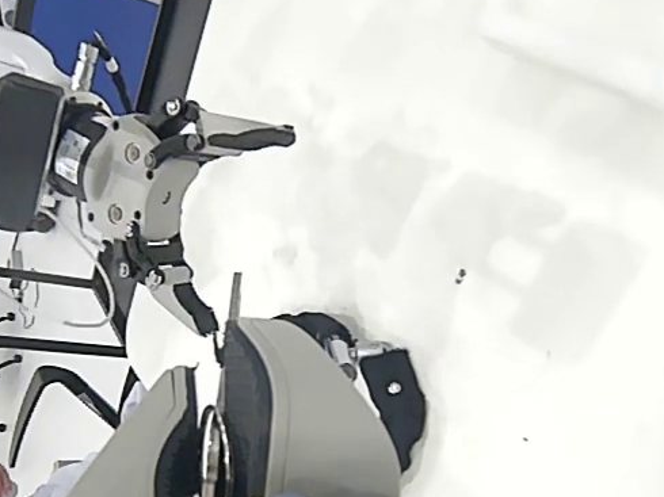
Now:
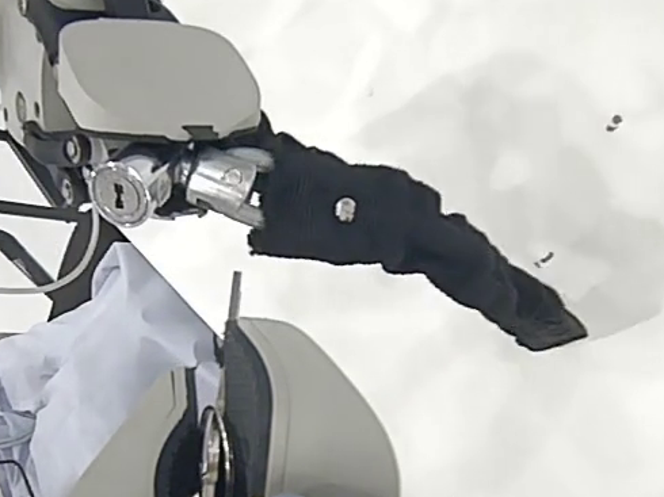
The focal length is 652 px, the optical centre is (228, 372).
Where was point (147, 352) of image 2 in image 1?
hidden
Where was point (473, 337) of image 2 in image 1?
hidden
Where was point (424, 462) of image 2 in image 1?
out of view
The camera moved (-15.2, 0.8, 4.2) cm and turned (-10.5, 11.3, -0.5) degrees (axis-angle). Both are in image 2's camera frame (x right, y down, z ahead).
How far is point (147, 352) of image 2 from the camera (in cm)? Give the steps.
Match in image 1: hidden, so can't triangulate
Depth ~ 69.4 cm
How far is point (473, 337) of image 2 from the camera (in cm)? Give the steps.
Match in image 1: hidden, so can't triangulate
Depth ~ 42.4 cm
